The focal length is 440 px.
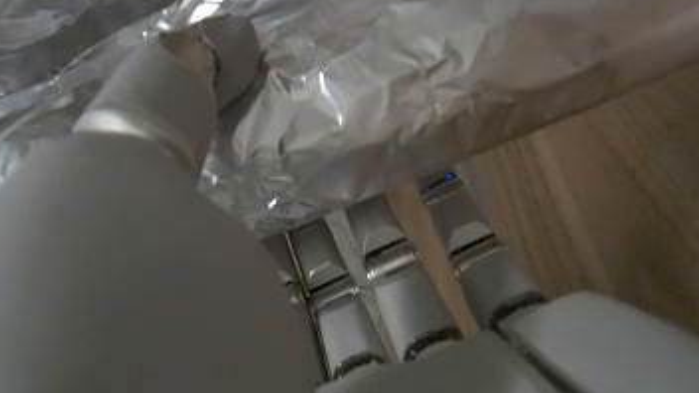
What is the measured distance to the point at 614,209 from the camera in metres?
0.259

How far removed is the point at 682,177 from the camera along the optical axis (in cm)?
22.5

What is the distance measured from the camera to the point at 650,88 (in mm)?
264

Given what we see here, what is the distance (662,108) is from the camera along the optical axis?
0.820 ft

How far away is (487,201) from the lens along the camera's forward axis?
402mm

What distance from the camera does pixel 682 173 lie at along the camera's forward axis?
0.741 ft

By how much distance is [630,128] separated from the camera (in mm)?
267

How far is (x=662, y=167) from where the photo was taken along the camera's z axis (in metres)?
0.237
